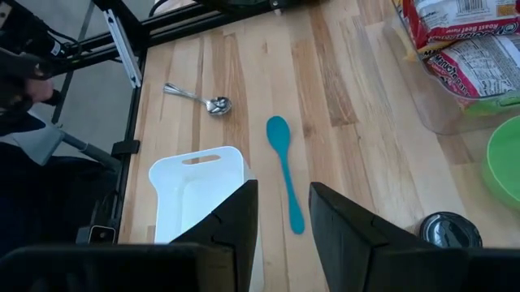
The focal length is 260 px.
range to the teal spoon at (279,132) from gripper tips (inches) = 12.1
